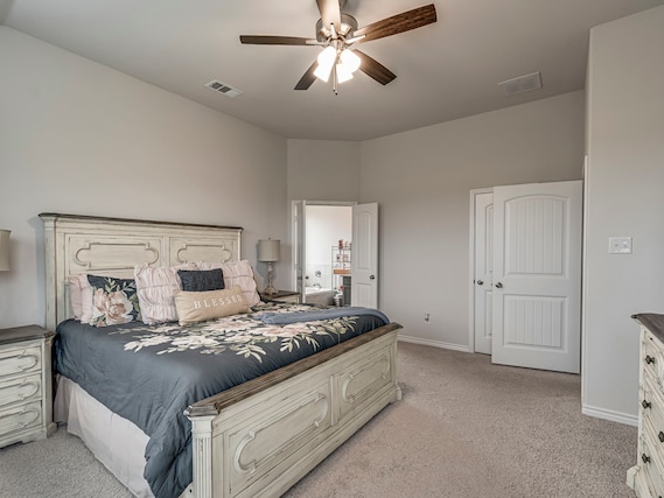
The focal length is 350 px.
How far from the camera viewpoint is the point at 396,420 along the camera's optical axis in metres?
2.66

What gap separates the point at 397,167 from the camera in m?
5.09

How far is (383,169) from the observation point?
205 inches

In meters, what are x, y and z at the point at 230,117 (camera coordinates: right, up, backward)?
(-1.25, 1.61, -4.20)

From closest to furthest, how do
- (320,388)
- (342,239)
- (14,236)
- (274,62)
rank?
(320,388) < (14,236) < (274,62) < (342,239)

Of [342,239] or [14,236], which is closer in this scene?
[14,236]

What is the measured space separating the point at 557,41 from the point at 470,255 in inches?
93.7

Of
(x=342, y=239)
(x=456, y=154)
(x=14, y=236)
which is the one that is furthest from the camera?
(x=342, y=239)

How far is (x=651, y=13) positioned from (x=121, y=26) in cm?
379

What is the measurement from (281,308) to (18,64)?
2.80 meters

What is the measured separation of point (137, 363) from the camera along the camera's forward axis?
70.3 inches

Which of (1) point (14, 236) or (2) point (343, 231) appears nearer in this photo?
(1) point (14, 236)

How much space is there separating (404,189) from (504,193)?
4.55 ft

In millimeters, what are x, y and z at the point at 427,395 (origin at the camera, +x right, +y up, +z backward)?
(842, -1300, -3108)

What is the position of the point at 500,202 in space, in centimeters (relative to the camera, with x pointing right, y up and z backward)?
(192, 53, -405)

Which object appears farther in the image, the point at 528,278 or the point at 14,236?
the point at 528,278

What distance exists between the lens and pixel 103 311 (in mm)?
2440

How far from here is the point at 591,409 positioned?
2.77m

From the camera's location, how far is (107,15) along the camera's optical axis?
93.2 inches

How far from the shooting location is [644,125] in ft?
8.48

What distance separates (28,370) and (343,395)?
2112 mm

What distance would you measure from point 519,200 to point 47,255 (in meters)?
4.53

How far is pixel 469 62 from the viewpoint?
3113 millimetres
